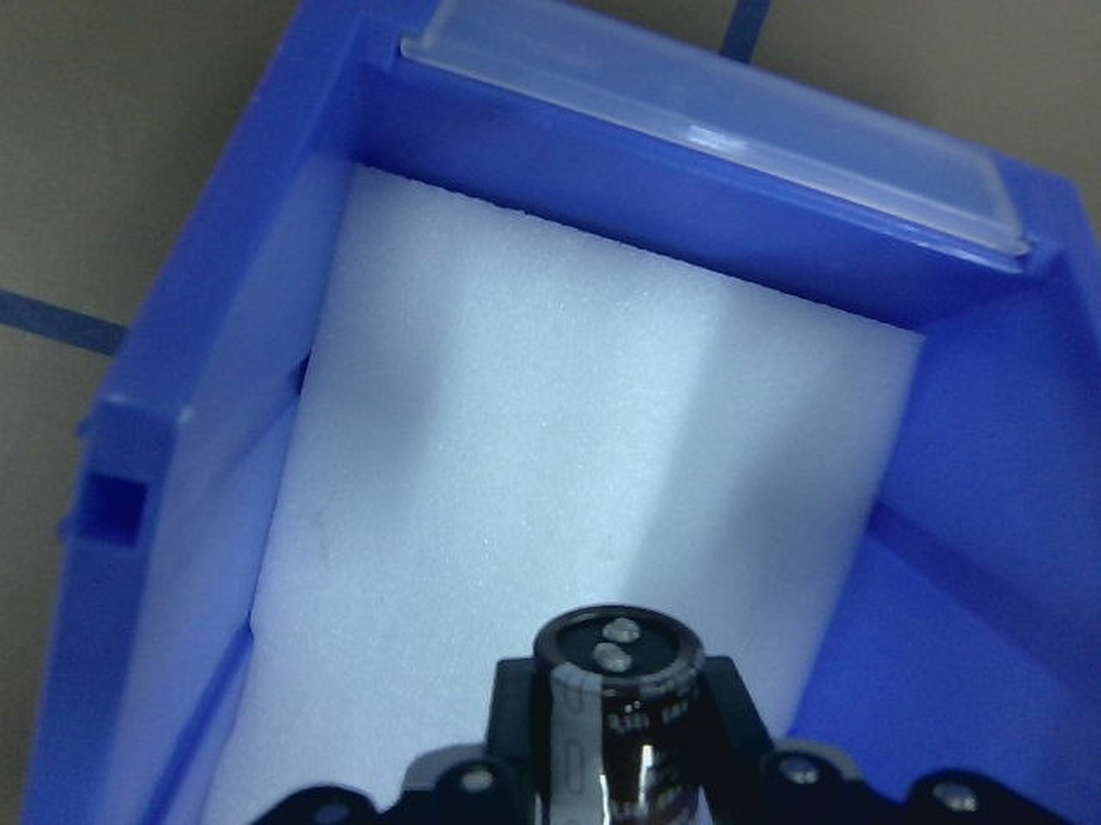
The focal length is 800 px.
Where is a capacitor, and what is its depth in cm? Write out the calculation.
Position in the image: (616, 666)
Endpoints: (535, 714), (692, 714)
Span in the image = 692 - 535 = 157 px
Real span ~ 2.6 cm
Distance from the camera = focal length * real span / span in the image = 800 * 2.6 / 157 = 13.2 cm
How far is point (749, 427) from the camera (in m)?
0.258
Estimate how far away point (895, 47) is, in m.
0.263
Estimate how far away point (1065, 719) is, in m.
0.189
